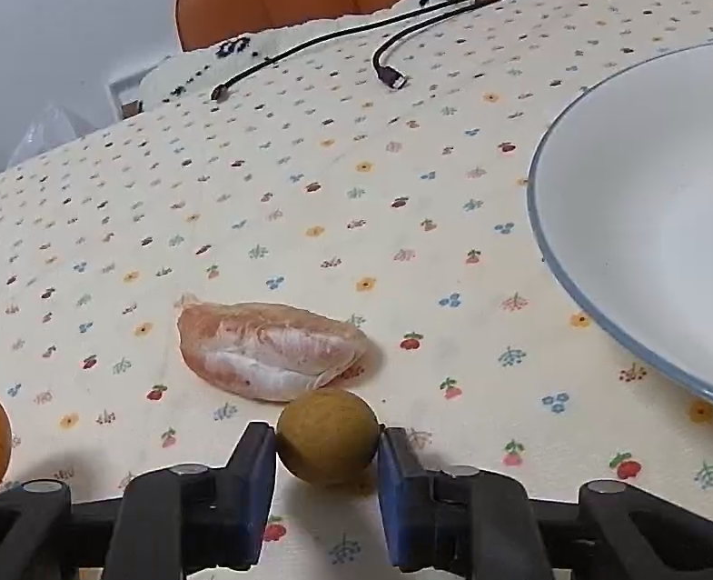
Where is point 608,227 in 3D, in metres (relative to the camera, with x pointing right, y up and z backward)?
(0.075, 0.018, -0.192)

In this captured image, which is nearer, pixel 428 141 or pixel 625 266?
pixel 625 266

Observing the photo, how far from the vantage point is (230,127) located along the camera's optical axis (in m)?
0.423

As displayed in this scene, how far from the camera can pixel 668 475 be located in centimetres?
14.5

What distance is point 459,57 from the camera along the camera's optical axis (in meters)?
0.404

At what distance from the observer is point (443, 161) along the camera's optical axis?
29.7 centimetres

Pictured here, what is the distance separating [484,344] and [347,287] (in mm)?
62

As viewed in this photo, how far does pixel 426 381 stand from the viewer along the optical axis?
19.5cm

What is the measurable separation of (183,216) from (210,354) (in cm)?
14.2

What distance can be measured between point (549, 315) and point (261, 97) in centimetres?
31.2

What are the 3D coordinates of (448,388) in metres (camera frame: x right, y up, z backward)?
(0.026, -0.028, -0.191)

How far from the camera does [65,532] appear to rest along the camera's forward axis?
8.3 cm

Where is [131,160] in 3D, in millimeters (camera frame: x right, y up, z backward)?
(-151, 87, -435)

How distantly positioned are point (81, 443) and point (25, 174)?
0.364 m

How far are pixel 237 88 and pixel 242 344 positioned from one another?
0.335m

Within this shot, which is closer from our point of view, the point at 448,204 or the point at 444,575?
the point at 444,575

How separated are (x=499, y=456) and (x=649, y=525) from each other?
0.085m

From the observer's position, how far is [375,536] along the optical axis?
0.157 m

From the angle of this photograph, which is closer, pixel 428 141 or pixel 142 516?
pixel 142 516

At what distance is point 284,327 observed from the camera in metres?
0.205

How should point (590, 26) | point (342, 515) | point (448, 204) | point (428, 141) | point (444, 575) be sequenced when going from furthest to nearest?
point (590, 26)
point (428, 141)
point (448, 204)
point (342, 515)
point (444, 575)

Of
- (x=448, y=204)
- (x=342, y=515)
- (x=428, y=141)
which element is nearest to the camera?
(x=342, y=515)

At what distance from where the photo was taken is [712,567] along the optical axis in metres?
0.071
